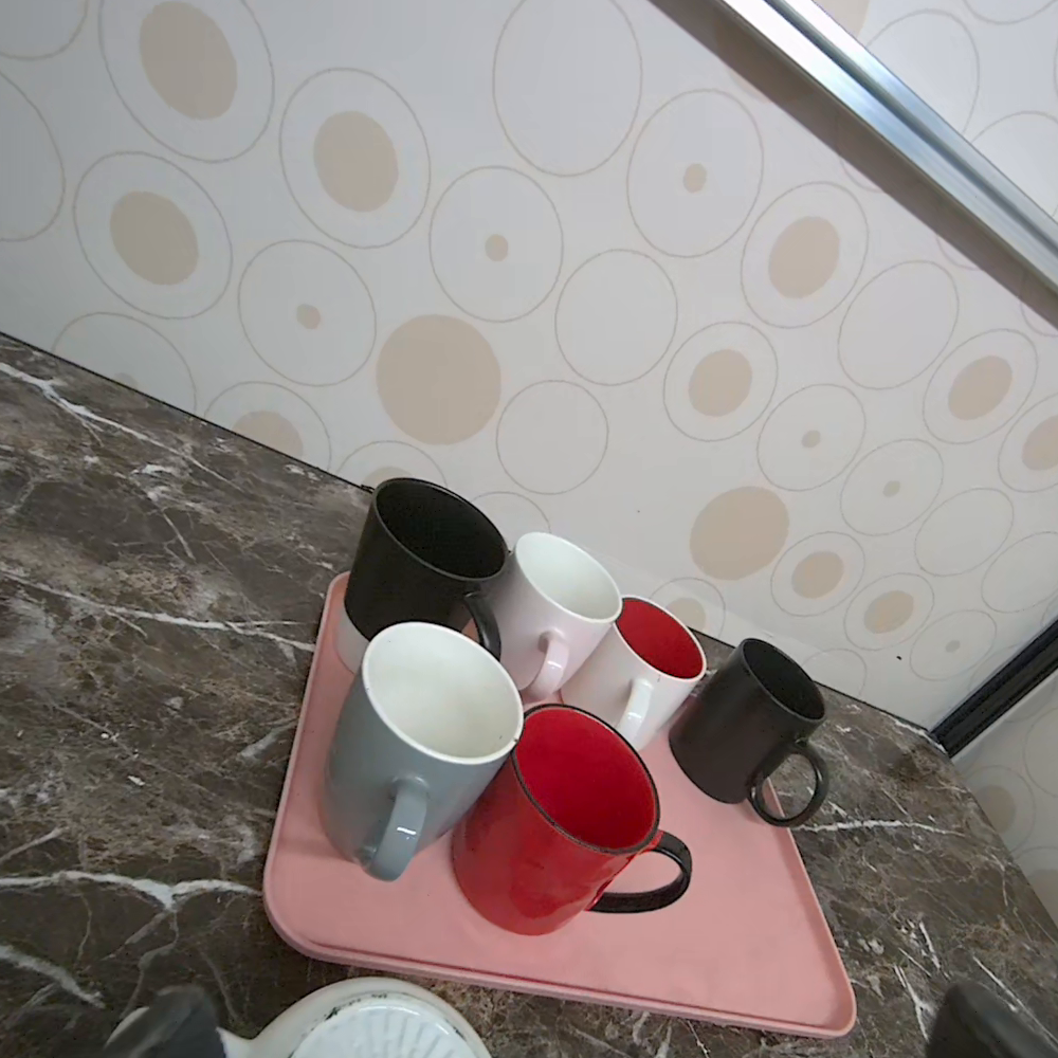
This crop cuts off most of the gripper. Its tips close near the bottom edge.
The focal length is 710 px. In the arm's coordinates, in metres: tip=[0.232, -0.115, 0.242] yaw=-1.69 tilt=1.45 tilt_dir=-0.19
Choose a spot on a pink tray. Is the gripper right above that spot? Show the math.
Pink tray: at (735, 955)
Where the gripper would land: below the picture
Offset right in the picture ≈ 0.258 m
Offset up in the picture ≈ 0.210 m
Picture right, in the arm's axes = (cos(yaw), sin(yaw)) = (cos(-1.69), sin(-1.69)) = (-0.119, -0.993)
Picture up, in the arm's axes = (-sin(yaw), cos(yaw)) = (0.993, -0.119)
Move = offset right * picture right + offset up * picture up = 0.258 * (-0.119, -0.993) + 0.210 * (0.993, -0.119) = (0.178, -0.281) m
Target = tip + move = (0.232, -0.115) + (0.178, -0.281) = (0.410, -0.396) m
Distance to move = sqrt(0.178^2 + (-0.281)^2) = 0.333 m
Lined up (within 0.02 m)? 0.333 >= 0.02, so no
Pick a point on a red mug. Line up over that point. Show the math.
Red mug: at (587, 779)
Where the gripper would land: below the picture
Offset right in the picture ≈ 0.114 m
Offset up in the picture ≈ 0.239 m
Picture right, in the arm's axes = (cos(yaw), sin(yaw)) = (cos(-1.69), sin(-1.69)) = (-0.119, -0.993)
Picture up, in the arm's axes = (-sin(yaw), cos(yaw)) = (0.993, -0.119)
Move = offset right * picture right + offset up * picture up = 0.114 * (-0.119, -0.993) + 0.239 * (0.993, -0.119) = (0.224, -0.142) m
Target = tip + move = (0.232, -0.115) + (0.224, -0.142) = (0.456, -0.257) m
Distance to move = sqrt(0.224^2 + (-0.142)^2) = 0.265 m
Already lined up (within 0.02 m)? 0.265 >= 0.02, so no
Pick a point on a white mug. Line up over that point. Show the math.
White mug: at (636, 677)
Where the gripper would land: below the picture
Offset right in the picture ≈ 0.148 m
Offset up in the picture ≈ 0.331 m
Picture right, in the arm's axes = (cos(yaw), sin(yaw)) = (cos(-1.69), sin(-1.69)) = (-0.119, -0.993)
Picture up, in the arm's axes = (-sin(yaw), cos(yaw)) = (0.993, -0.119)
Move = offset right * picture right + offset up * picture up = 0.148 * (-0.119, -0.993) + 0.331 * (0.993, -0.119) = (0.311, -0.186) m
Target = tip + move = (0.232, -0.115) + (0.311, -0.186) = (0.543, -0.301) m
Distance to move = sqrt(0.311^2 + (-0.186)^2) = 0.362 m
Already lined up (within 0.02 m)? 0.362 >= 0.02, so no
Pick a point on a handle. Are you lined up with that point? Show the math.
Handle: at (622, 903)
Where the gripper would land: below the picture
Offset right in the picture ≈ 0.153 m
Offset up in the picture ≈ 0.193 m
Picture right, in the arm's axes = (cos(yaw), sin(yaw)) = (cos(-1.69), sin(-1.69)) = (-0.119, -0.993)
Picture up, in the arm's axes = (-sin(yaw), cos(yaw)) = (0.993, -0.119)
Move = offset right * picture right + offset up * picture up = 0.153 * (-0.119, -0.993) + 0.193 * (0.993, -0.119) = (0.173, -0.175) m
Target = tip + move = (0.232, -0.115) + (0.173, -0.175) = (0.405, -0.290) m
Distance to move = sqrt(0.173^2 + (-0.175)^2) = 0.246 m
Lined up (within 0.02 m)? 0.246 >= 0.02, so no
